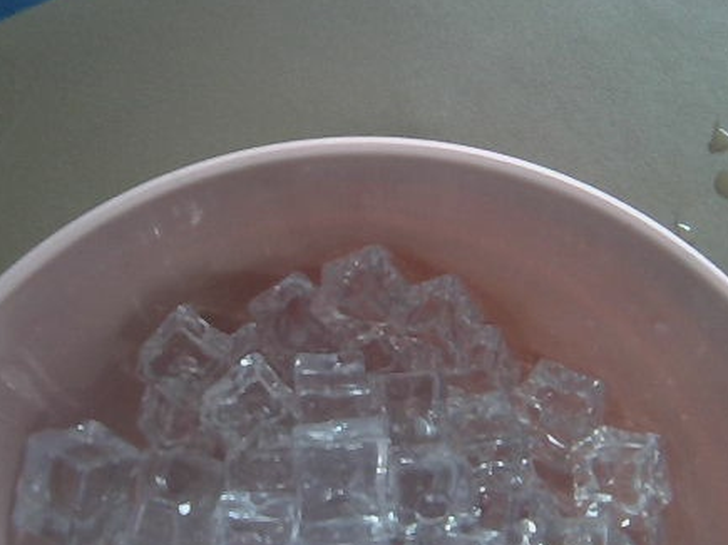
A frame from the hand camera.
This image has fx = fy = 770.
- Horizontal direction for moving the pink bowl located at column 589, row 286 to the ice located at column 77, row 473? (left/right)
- left
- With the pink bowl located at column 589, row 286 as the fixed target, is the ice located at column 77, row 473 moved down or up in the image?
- up
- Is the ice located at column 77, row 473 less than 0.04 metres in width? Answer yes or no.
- yes
